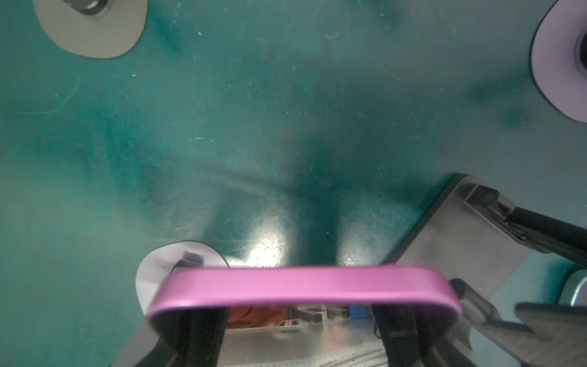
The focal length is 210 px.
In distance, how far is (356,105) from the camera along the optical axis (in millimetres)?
148

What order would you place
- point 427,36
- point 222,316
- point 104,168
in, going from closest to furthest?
point 222,316 → point 427,36 → point 104,168

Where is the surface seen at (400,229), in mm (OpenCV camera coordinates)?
(74, 37, 157)

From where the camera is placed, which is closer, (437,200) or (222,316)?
(222,316)

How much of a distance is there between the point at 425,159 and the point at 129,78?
0.227m

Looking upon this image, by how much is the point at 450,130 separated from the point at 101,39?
10.29 inches

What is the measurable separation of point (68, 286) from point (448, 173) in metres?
0.323

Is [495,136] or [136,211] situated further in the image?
[136,211]

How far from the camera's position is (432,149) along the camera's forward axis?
5.83 inches

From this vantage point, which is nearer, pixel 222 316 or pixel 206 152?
pixel 222 316

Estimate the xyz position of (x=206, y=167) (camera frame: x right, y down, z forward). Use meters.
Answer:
(-0.074, -0.007, 0.159)

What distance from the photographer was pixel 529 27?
13.5 centimetres

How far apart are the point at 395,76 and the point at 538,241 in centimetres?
12.6

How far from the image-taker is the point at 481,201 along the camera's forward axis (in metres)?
0.135

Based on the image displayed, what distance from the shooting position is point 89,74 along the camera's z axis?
6.18 inches

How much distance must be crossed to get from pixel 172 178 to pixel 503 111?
0.808 ft

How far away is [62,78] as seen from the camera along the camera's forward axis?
0.159 m

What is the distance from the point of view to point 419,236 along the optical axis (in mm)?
150

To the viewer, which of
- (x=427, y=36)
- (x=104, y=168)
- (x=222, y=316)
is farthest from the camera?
(x=104, y=168)

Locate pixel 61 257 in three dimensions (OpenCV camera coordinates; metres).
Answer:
(-0.207, 0.064, 0.177)

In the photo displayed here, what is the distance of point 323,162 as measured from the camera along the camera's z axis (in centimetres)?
15.3

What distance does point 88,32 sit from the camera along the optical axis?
153 mm

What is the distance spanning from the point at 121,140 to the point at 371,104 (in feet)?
0.632
